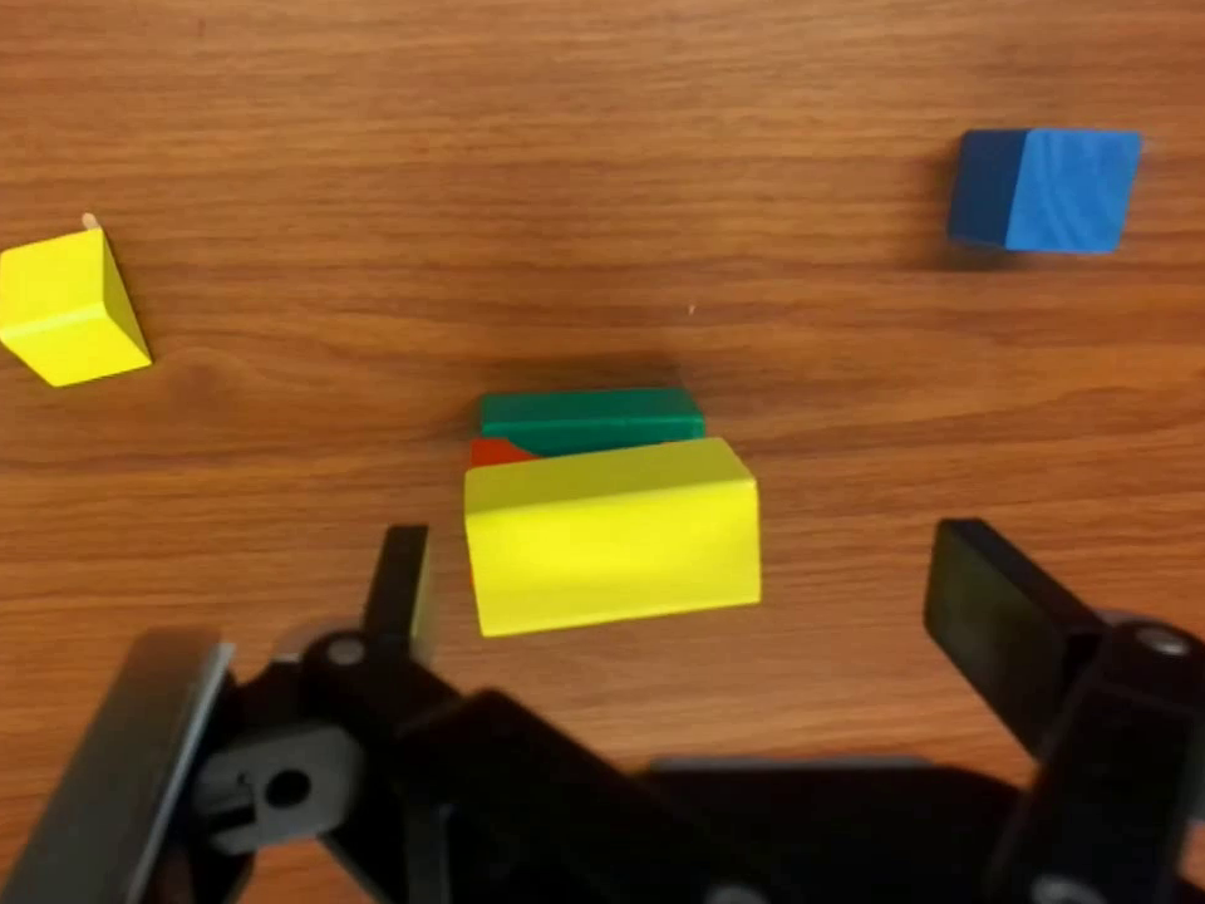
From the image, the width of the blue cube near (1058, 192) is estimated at 3 cm.
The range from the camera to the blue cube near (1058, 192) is 23 cm.
